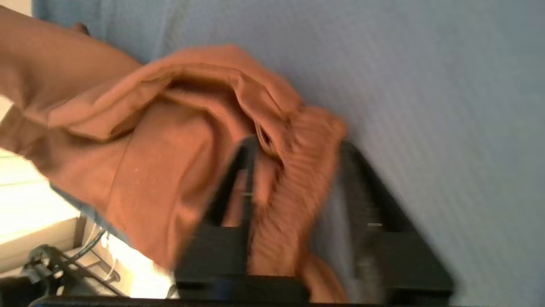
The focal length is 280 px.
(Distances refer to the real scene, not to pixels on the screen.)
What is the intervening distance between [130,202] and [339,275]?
0.200 meters

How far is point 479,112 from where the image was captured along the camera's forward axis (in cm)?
16.8

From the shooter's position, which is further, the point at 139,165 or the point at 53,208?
the point at 53,208

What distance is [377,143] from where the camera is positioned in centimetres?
20.0

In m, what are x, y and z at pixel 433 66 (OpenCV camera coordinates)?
(0.107, -0.058, 0.179)

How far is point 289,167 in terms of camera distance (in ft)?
0.647

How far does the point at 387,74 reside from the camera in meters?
0.193

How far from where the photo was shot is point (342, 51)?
0.207 metres

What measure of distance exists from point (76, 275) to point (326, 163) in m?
0.593

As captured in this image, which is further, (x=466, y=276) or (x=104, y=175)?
(x=104, y=175)

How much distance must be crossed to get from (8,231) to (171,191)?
1519 mm

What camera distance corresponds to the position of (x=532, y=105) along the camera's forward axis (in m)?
0.156

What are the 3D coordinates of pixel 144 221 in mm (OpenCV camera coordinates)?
(-121, 63, 253)

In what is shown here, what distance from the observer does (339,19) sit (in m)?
0.207

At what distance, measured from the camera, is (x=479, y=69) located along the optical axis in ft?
0.548

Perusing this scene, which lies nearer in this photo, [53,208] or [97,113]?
[97,113]

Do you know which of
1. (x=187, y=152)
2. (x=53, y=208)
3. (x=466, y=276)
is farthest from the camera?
(x=53, y=208)

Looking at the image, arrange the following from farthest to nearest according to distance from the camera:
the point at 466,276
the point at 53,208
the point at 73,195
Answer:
the point at 53,208 > the point at 73,195 > the point at 466,276

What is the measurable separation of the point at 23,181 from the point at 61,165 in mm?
1298

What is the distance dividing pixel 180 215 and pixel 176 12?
0.206 meters

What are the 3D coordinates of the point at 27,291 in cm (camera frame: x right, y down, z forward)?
(-47.3, 26.3, 51.7)

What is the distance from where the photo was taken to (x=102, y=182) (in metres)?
0.298

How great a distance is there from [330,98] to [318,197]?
79 mm
